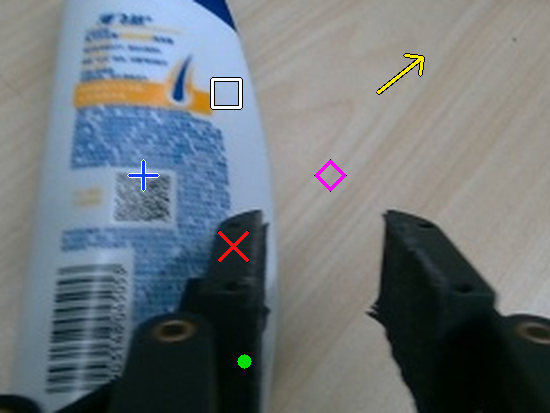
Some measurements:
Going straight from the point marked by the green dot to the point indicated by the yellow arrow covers 15.5 cm.
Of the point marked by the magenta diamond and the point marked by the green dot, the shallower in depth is the point marked by the green dot.
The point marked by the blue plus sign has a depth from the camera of 11.8 cm.
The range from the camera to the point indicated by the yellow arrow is 19.1 cm.
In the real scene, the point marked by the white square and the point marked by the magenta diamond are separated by 4.6 cm, point to point.
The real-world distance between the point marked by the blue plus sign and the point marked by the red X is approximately 4.2 cm.
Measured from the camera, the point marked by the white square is 13.8 cm away.
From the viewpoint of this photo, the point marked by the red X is 8.7 cm away.
